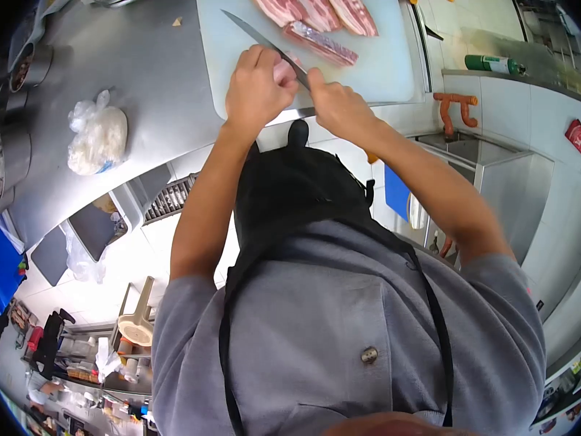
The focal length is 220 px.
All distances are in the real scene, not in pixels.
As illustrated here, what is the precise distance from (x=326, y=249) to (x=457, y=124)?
1625mm

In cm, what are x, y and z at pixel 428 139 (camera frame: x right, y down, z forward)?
(99.4, -57.5, 131.9)

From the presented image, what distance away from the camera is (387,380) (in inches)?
4.31

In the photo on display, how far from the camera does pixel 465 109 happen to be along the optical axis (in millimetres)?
1014

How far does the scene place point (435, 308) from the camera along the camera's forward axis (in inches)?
5.42

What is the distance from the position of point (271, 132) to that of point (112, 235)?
959 millimetres

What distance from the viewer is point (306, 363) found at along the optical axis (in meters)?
0.14

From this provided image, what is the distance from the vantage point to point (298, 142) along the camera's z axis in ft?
3.94

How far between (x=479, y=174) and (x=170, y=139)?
0.98m

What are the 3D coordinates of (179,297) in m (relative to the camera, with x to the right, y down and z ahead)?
(-0.130, 0.091, 0.226)

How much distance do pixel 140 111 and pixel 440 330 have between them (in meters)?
0.53

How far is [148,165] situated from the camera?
1.179 ft

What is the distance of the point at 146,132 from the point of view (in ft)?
1.11

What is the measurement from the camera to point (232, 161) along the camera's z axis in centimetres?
27.7

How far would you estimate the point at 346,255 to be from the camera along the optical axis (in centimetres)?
21.4

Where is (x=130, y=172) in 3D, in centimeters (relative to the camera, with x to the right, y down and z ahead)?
(-32.1, -9.2, 35.7)

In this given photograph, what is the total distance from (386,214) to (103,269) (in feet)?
5.85
